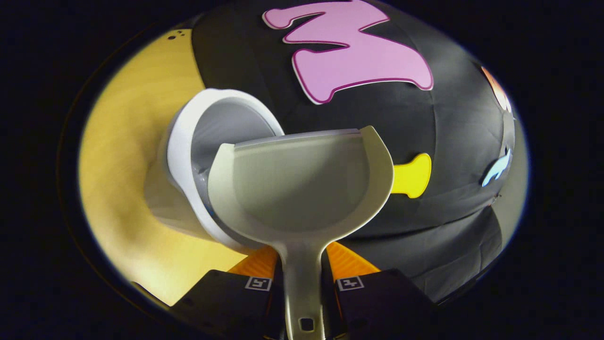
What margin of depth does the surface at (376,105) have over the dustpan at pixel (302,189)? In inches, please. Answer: 4.5 inches
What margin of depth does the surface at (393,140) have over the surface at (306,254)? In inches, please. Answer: 8.6 inches
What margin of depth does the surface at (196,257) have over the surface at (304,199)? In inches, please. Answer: 4.1 inches
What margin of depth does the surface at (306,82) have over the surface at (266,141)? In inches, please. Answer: 3.6 inches
